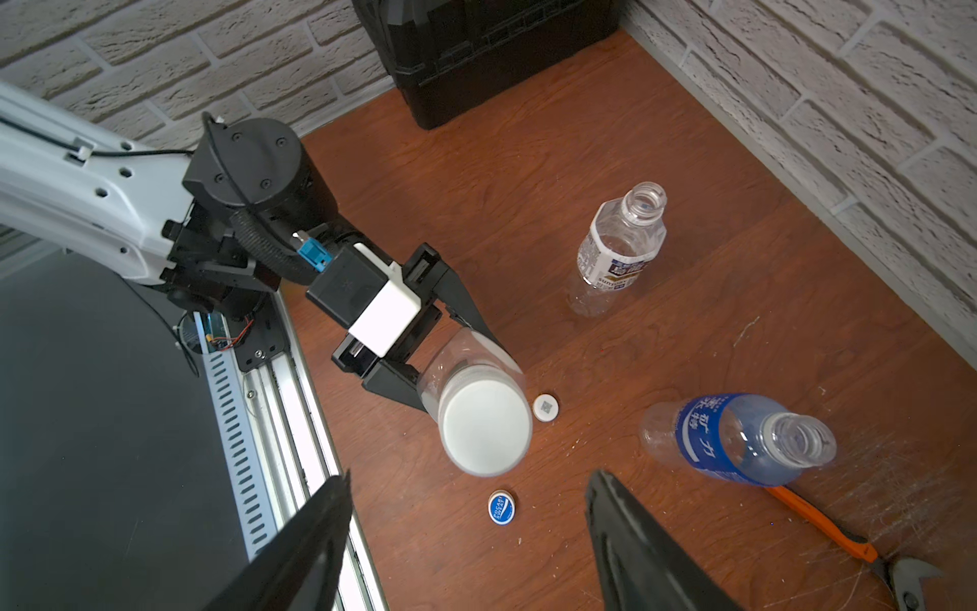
Question: Would the small cap at <500, 501> take up more of the picture if it were relocated to the wide white cap at <483, 406>'s position?
Answer: yes

Question: In top-left-origin pixel coordinates, would checking whether the y of the wide white cap at <483, 406> exceeds the y of the small cap at <500, 501> return true?
Answer: no

